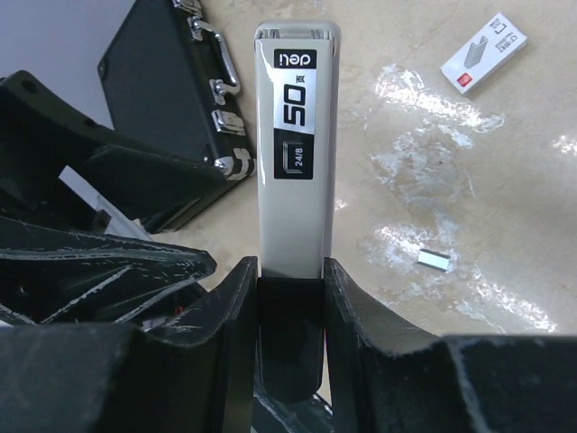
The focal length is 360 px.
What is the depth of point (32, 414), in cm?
2.9
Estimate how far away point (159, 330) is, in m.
0.07
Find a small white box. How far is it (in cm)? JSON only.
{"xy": [499, 40], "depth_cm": 25.9}
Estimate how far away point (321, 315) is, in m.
0.13
